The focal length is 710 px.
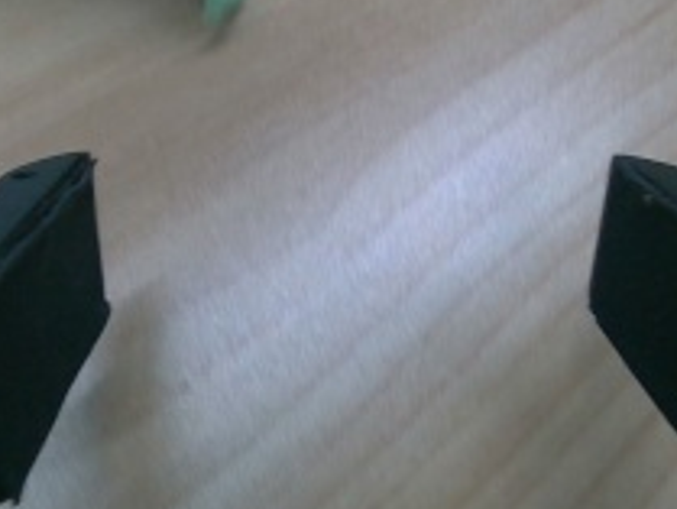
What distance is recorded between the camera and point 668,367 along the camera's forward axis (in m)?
0.088

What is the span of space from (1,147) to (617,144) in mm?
117

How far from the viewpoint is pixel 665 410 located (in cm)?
8.9

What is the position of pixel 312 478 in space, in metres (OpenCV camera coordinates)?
(-0.004, 0.034, 0.110)

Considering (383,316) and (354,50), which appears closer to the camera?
(383,316)

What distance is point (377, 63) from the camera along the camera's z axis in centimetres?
14.1

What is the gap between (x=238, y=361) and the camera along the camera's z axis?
0.116 metres

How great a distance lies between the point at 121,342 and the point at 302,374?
3.0cm

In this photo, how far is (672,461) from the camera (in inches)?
4.52

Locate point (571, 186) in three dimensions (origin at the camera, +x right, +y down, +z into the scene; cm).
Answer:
(4.3, -1.3, 13.3)

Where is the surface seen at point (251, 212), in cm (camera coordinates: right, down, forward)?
(-1.6, -0.8, 12.6)

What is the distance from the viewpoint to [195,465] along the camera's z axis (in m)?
0.109

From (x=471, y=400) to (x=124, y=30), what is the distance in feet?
0.321

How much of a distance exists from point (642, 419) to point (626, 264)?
35mm

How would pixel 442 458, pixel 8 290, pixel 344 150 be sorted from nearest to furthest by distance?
pixel 8 290, pixel 442 458, pixel 344 150

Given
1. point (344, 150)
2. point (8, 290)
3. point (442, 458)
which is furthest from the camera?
point (344, 150)

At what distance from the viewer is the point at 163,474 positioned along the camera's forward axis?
0.108m

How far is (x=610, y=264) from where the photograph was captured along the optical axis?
9.9 centimetres

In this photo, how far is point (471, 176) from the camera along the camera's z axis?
0.132 metres

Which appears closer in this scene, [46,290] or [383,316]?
[46,290]

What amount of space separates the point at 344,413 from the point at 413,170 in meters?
0.047

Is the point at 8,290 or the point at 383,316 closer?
the point at 8,290

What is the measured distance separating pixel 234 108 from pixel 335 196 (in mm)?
27
